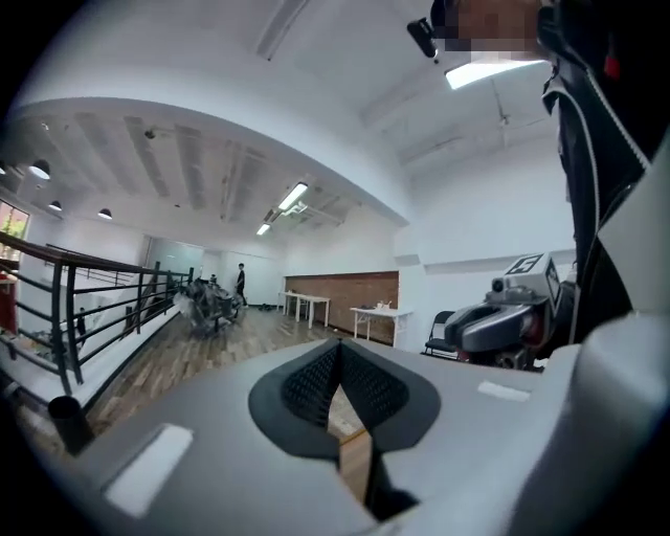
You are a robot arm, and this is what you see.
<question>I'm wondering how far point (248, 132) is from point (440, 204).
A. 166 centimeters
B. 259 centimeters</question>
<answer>B</answer>
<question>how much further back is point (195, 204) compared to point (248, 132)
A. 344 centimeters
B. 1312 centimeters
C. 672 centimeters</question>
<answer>A</answer>
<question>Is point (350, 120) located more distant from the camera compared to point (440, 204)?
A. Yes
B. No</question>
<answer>B</answer>
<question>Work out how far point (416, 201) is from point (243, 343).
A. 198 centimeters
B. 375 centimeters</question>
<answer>B</answer>
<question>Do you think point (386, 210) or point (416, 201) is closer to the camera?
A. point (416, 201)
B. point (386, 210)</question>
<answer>B</answer>
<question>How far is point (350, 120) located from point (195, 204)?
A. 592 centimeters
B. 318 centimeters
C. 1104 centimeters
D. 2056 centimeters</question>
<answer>A</answer>
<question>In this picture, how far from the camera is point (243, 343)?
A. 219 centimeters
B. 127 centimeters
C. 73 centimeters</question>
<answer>A</answer>
